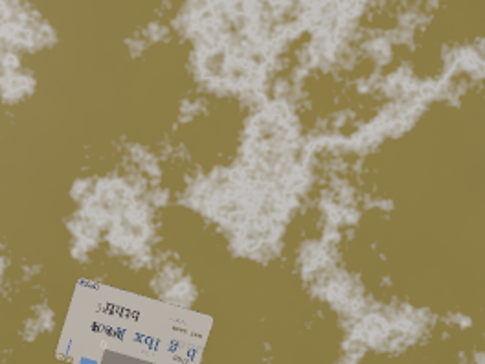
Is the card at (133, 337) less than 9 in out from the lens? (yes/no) No
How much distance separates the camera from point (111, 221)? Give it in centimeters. Approximately 44.2 cm
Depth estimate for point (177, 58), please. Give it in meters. Approximately 0.427 m
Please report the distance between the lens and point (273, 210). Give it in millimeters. Approximately 450 mm
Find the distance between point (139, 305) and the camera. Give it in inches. Approximately 17.8 in
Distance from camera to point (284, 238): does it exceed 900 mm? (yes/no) No
